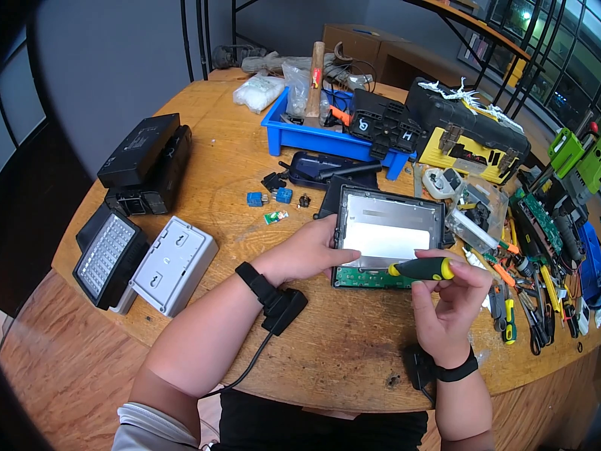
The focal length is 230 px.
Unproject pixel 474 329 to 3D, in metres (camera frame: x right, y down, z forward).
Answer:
(0.300, 0.188, 0.292)

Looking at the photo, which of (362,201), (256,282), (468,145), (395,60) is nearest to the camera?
(256,282)

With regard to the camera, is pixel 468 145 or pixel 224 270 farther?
pixel 468 145

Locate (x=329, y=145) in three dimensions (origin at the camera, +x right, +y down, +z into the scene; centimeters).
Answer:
(5.5, -15.9, 43.9)

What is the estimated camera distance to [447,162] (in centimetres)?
46.7

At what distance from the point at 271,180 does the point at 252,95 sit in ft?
0.997

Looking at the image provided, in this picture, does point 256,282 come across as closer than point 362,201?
Yes

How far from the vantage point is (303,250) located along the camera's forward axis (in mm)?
290

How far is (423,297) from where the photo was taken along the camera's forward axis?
19.5cm

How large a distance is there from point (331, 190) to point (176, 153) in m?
0.305

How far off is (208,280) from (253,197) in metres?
0.158

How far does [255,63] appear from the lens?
0.781 m

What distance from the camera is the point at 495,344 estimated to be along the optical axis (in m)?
0.270

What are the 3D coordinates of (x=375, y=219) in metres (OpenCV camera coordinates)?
(0.114, -0.008, 0.339)

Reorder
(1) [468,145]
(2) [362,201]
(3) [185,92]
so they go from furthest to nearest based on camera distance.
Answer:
(3) [185,92]
(1) [468,145]
(2) [362,201]

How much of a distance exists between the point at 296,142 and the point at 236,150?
5.42 inches

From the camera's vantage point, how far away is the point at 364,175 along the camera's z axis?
0.433 meters

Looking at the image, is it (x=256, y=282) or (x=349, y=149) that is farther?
(x=349, y=149)

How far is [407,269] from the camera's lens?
0.759 feet

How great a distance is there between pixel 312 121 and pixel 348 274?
0.975 ft

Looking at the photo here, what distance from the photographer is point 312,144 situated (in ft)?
1.470

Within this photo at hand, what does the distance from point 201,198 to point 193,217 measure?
0.043 metres

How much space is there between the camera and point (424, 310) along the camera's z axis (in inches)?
7.57
